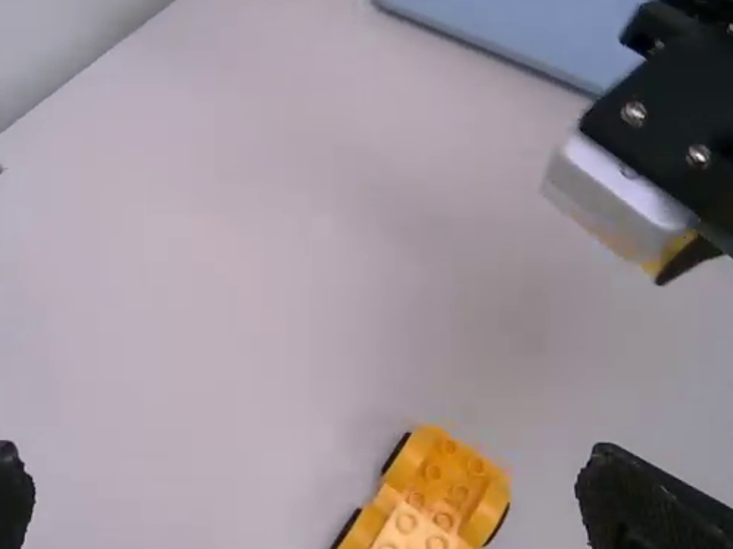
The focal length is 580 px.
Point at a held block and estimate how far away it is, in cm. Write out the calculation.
Position in the image: (624, 209)
Endpoints: (551, 159), (674, 247)
Apparent size = sqrt((674 - 551)^2 + (247 - 159)^2) = 151 px
Physical size: about 4.1 cm
Distance from the camera = focal length * physical size / apparent size = 580 * 4.1 / 151 = 15.7 cm
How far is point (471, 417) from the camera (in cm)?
32.8
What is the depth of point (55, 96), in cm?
45.7
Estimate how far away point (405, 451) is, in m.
0.287
